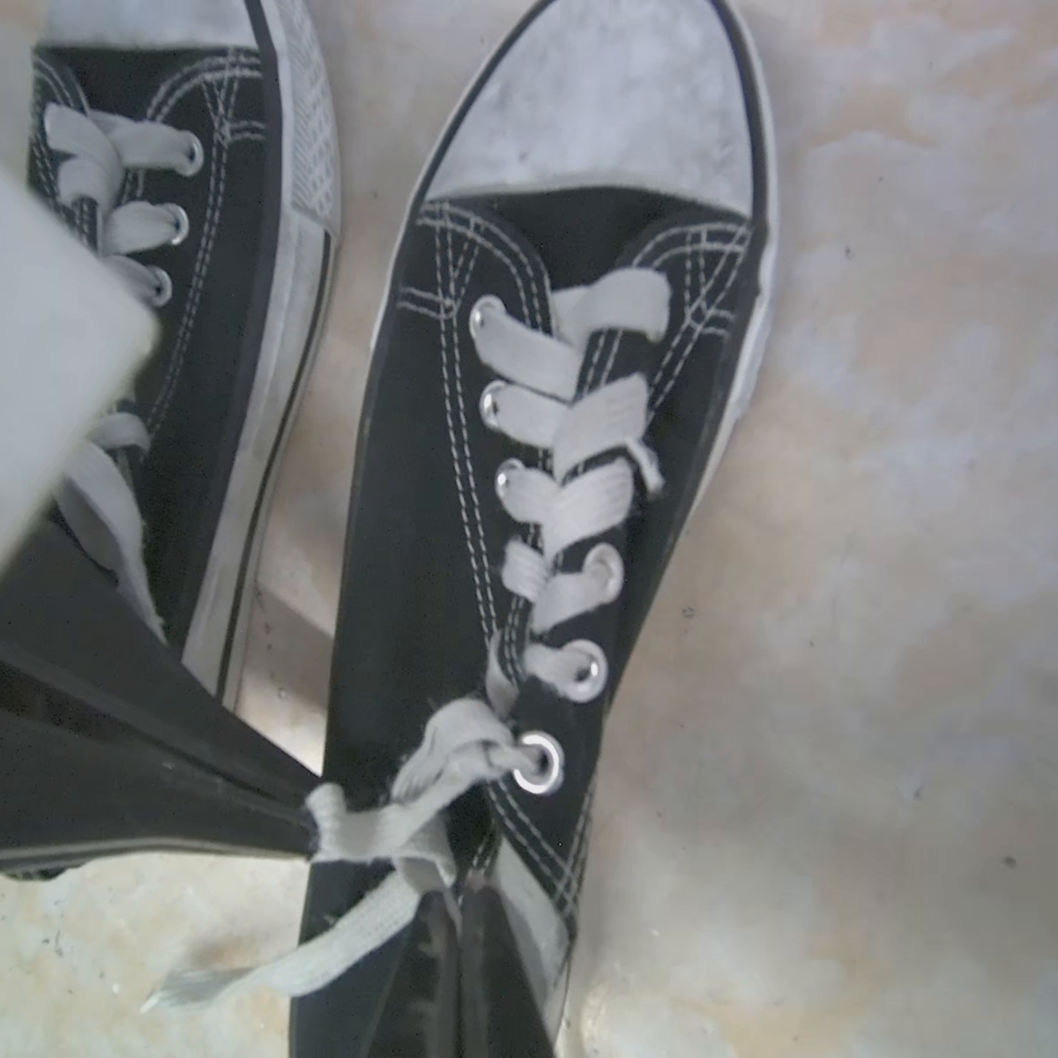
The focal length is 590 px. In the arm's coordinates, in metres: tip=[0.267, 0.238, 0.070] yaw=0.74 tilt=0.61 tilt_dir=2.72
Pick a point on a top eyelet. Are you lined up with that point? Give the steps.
Top eyelet: at (539, 760)
Spot straight below the gripper: (485, 857)
Gap right in the image ≈ 0.011 m
Gap up in the image ≈ 0.017 m
Image right, in the arm's axes = (cos(yaw), sin(yaw)) = (cos(0.74), sin(0.74)) = (0.738, 0.674)
Image up, in the arm's axes = (-sin(yaw), cos(yaw)) = (-0.674, 0.738)
Move = gap right * image right + gap up * image up = 0.011 * (0.738, 0.674) + 0.017 * (-0.674, 0.738) = (-0.003, 0.020) m
New position = tip + move = (0.267, 0.238) + (-0.003, 0.020) = (0.264, 0.258) m
Distance to move = sqrt((-0.003)^2 + 0.020^2) = 0.02022 m
Lined up (within 0.02 m)? 0.02022 >= 0.02, so no
